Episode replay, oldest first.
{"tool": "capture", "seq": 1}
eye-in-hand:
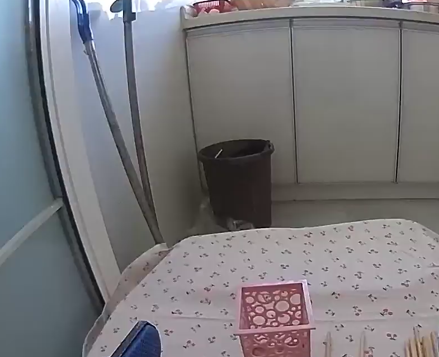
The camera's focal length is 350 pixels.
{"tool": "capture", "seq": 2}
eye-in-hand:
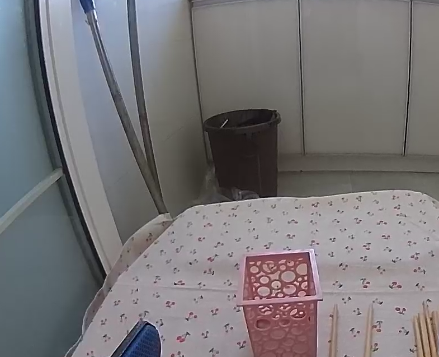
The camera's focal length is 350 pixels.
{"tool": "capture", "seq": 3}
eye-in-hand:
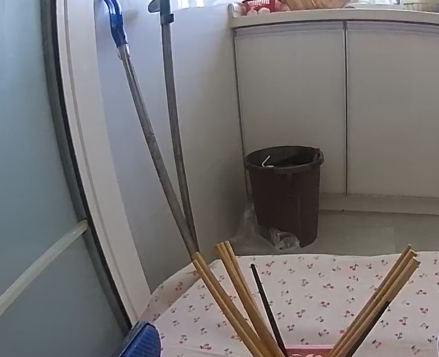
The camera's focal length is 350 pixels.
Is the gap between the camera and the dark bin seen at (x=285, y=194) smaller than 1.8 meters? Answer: yes
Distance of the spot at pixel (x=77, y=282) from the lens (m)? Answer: about 0.440 meters
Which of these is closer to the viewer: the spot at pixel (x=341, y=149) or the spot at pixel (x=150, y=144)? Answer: the spot at pixel (x=150, y=144)
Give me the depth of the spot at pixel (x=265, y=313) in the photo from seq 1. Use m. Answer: about 0.357 meters
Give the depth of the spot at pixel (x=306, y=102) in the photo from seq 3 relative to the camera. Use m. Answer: about 1.192 meters
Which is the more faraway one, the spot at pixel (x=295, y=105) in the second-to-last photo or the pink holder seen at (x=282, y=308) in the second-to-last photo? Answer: the spot at pixel (x=295, y=105) in the second-to-last photo
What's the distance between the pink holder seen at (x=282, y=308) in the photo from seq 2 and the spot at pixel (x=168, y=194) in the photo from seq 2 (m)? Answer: about 0.811 meters
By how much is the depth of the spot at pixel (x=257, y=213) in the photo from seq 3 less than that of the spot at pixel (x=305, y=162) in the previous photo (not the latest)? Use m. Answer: 0.211 meters
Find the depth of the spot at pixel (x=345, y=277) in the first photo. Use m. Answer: about 0.482 meters
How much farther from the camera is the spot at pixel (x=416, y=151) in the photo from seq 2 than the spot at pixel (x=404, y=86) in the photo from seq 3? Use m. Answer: 0.170 meters
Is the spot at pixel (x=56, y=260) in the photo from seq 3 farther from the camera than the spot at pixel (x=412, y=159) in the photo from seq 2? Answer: no
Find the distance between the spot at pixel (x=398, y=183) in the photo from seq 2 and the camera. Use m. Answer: about 1.191 meters
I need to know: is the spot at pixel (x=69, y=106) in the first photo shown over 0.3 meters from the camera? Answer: yes
